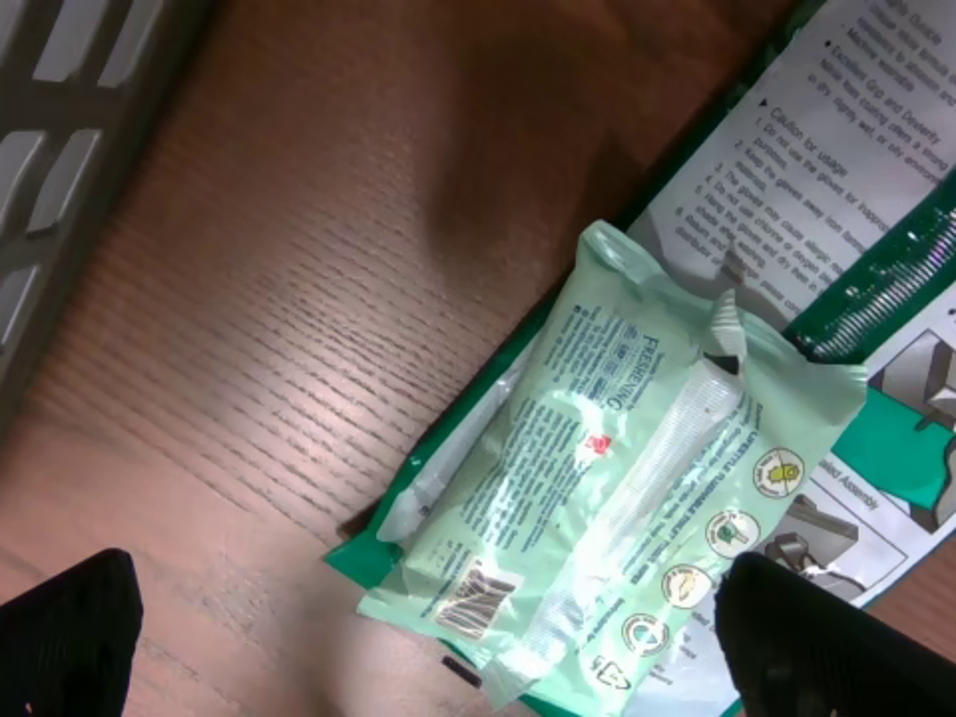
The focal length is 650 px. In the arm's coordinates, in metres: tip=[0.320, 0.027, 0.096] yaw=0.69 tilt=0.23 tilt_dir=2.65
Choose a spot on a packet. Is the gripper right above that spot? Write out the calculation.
Packet: at (660, 435)
Where the gripper would land: (450, 383)
Offset right in the image ≈ 0.054 m
Offset up in the image ≈ -0.001 m
Image right, in the arm's axes = (cos(yaw), sin(yaw)) = (cos(0.69), sin(0.69)) = (0.771, 0.637)
Image up, in the arm's axes = (-sin(yaw), cos(yaw)) = (-0.637, 0.771)
Move = offset right × image right + offset up × image up = 0.054 × (0.771, 0.637) + (-0.001) × (-0.637, 0.771) = (0.042, 0.034) m
Goal = tip + move = (0.320, 0.027) + (0.042, 0.034) = (0.362, 0.061) m
Distance to move = √(0.042² + 0.034²) = 0.054 m
Lined up (within 0.02 m)? 0.054 ≥ 0.02, so no
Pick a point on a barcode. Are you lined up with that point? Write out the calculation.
Barcode: at (469, 614)
Where the gripper would land: (450, 383)
Offset right in the image ≈ 0.008 m
Offset up in the image ≈ -0.057 m
Image right, in the arm's axes = (cos(yaw), sin(yaw)) = (cos(0.69), sin(0.69)) = (0.771, 0.637)
Image up, in the arm's axes = (-sin(yaw), cos(yaw)) = (-0.637, 0.771)
Move = offset right × image right + offset up × image up = 0.008 × (0.771, 0.637) + (-0.057) × (-0.637, 0.771) = (0.042, -0.039) m
Goal = tip + move = (0.320, 0.027) + (0.042, -0.039) = (0.362, -0.012) m
Distance to move = √(0.042² + (-0.039)²) = 0.057 m
Lined up (within 0.02 m)? 0.057 ≥ 0.02, so no
